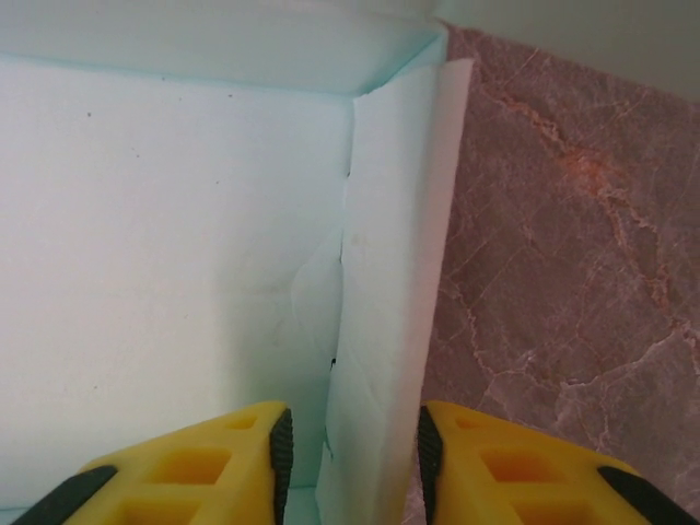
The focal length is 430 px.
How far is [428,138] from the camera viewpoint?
2.60 inches

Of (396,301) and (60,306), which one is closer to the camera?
(396,301)

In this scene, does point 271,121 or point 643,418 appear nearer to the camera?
point 271,121

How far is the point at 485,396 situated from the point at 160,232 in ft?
0.312

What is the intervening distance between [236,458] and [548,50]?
107 mm

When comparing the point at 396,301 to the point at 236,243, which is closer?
the point at 396,301

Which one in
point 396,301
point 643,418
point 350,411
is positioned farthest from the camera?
point 643,418

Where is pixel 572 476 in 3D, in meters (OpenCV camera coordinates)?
(0.031, 0.031, 0.061)

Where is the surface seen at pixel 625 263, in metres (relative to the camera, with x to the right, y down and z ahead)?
(0.076, 0.001, 0.119)

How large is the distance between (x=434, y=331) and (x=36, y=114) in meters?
0.100

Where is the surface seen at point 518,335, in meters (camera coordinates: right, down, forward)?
(0.045, 0.021, 0.117)

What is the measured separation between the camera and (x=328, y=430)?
0.110m

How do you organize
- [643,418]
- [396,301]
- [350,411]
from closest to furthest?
[396,301]
[350,411]
[643,418]

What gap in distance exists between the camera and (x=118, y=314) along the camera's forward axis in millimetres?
98

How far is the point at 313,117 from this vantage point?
0.093m

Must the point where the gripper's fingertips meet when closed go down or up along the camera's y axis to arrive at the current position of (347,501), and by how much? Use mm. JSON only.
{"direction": "down", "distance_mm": 18}

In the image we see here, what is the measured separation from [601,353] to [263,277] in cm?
10.0

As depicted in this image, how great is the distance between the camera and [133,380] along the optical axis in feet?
0.333

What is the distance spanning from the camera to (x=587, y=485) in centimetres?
5.8

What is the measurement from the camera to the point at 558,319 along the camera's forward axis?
0.119 m

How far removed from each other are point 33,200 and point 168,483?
0.064 m

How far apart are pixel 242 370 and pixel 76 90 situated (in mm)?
70

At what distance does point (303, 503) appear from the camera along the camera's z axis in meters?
0.113

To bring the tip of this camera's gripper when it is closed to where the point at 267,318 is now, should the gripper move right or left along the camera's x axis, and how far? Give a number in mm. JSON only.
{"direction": "left", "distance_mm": 21}

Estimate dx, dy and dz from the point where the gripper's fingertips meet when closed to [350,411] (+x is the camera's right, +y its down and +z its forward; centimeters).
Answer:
(-0.1, -0.1, 0.1)

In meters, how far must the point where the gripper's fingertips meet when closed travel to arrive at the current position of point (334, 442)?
0.015

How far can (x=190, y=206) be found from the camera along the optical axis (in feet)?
0.305
